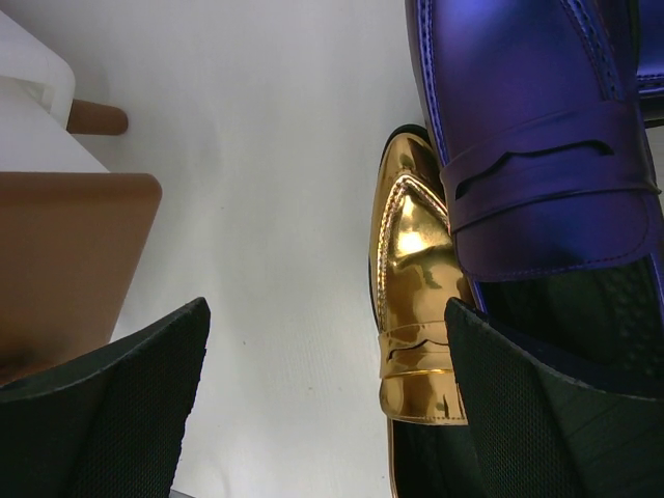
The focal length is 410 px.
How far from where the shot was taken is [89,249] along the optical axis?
0.266 meters

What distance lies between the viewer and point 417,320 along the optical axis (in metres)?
0.253

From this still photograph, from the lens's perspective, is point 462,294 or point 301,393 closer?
point 462,294

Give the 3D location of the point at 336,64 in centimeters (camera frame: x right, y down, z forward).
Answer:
(0.5, -14.4, 31.4)

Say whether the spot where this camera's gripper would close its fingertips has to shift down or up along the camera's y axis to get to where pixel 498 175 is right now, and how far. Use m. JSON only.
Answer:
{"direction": "up", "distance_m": 0.051}

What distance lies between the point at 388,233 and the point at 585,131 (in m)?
0.137

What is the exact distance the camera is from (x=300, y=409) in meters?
0.388

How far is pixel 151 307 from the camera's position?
47.5 cm

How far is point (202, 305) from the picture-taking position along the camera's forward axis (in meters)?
0.144

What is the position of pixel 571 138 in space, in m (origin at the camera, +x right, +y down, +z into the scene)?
(0.087, -0.040, 0.144)

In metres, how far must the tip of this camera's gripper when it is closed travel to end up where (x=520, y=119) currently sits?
0.103

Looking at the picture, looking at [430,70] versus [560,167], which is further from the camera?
[430,70]

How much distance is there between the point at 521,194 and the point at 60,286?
0.924ft

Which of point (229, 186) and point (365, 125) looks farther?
point (229, 186)

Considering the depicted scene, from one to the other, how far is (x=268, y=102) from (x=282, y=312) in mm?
189

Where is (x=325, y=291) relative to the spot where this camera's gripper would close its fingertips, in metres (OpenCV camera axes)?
(-0.002, 0.015, 0.204)

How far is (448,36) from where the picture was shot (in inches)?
6.68

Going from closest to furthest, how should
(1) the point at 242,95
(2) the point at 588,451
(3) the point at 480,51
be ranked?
1. (2) the point at 588,451
2. (3) the point at 480,51
3. (1) the point at 242,95

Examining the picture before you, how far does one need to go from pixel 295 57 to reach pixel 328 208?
4.97 inches

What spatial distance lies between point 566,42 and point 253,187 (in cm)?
27.6

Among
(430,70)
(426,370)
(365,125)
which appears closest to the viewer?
(430,70)

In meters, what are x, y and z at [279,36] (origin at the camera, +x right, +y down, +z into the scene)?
(-0.042, -0.178, 0.335)

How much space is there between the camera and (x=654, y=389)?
0.070 m

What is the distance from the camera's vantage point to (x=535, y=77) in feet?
0.494

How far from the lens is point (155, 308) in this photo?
47.2 cm

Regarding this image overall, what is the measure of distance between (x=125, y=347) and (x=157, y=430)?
2.4cm

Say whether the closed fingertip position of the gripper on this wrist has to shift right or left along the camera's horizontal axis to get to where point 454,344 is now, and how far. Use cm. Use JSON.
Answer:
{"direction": "right", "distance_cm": 4.4}
